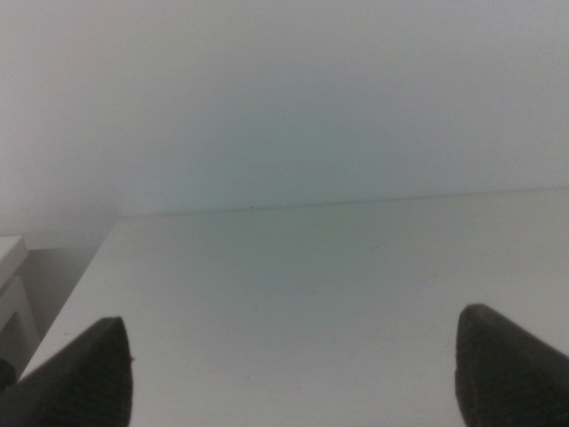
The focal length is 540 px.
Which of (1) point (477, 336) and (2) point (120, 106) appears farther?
(2) point (120, 106)

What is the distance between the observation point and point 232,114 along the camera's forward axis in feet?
1.984

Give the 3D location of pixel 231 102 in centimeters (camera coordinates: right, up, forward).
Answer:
(-5.9, 12.4, 59.9)

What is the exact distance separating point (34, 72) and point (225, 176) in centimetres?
23.3

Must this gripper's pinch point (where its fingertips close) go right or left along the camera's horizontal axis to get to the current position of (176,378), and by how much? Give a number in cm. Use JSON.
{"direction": "left", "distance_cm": 8.2}

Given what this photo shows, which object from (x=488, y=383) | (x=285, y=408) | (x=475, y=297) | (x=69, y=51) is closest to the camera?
(x=488, y=383)

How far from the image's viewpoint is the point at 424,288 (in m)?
0.476

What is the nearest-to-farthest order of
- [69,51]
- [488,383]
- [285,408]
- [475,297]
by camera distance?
[488,383] → [285,408] → [475,297] → [69,51]

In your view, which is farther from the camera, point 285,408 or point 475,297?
point 475,297

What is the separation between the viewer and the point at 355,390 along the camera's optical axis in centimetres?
36.8

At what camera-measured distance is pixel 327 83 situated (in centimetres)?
59.2

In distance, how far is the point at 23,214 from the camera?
65.3cm

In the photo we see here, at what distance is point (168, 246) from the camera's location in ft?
1.936

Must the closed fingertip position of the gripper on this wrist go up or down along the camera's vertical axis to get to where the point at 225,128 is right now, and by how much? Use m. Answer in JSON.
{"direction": "up", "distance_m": 0.128}

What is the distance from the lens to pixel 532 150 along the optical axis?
632mm

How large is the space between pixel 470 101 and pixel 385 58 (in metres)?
0.109

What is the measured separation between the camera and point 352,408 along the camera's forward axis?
35.3 centimetres

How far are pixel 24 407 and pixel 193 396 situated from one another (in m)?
0.308

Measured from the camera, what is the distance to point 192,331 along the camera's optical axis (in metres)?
0.440

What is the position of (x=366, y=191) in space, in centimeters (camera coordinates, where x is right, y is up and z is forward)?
(10.0, 2.7, 64.9)

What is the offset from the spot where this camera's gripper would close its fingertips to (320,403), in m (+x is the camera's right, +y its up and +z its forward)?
(0.021, -0.096, 0.239)

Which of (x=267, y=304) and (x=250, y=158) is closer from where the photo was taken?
(x=267, y=304)

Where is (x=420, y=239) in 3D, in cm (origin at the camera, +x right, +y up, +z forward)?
(14.2, -2.7, 56.3)

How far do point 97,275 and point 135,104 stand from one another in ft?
0.636

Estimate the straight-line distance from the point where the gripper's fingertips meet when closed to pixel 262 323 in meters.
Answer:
0.331

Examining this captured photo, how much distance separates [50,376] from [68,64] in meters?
0.557

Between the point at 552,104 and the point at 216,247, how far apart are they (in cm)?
40.8
